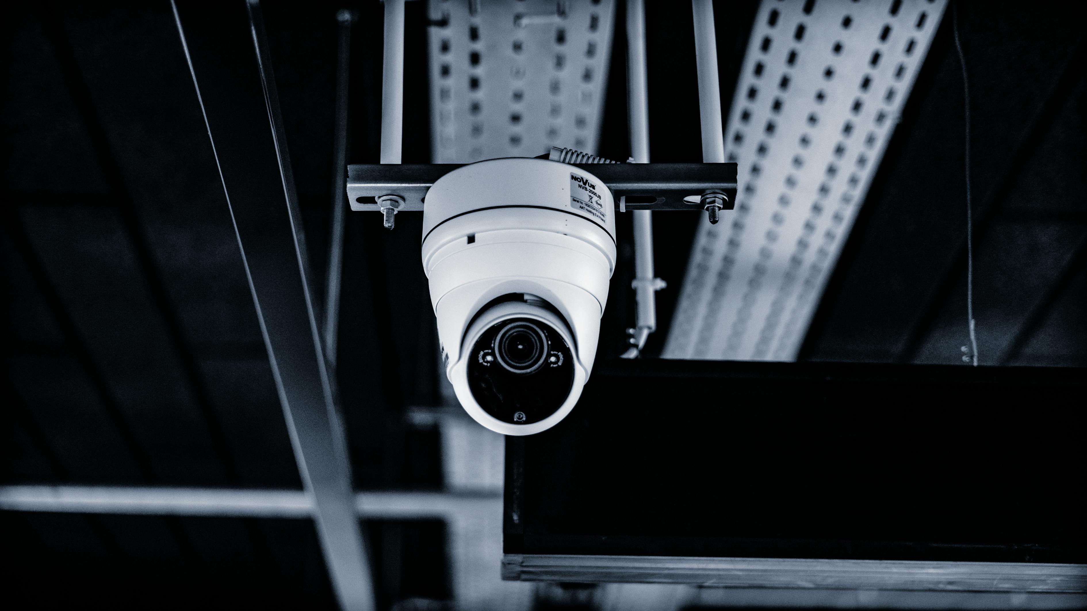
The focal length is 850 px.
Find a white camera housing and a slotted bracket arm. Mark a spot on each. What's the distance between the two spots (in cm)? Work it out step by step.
White camera housing: pixel (518, 286), depth ≈ 39.5 cm
Slotted bracket arm: pixel (614, 176), depth ≈ 42.8 cm
Difference in the image plane ≈ 7.4 cm
Depth difference = 42.8 - 39.5 = 3.3 cm
Straight-line distance = sqrt(difference in the image plane^2 + depth difference^2) = sqrt(7.4^2 + 3.3^2) = 8.1 cm
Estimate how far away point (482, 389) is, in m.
0.403
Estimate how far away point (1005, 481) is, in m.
0.513
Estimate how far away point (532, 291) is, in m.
0.394
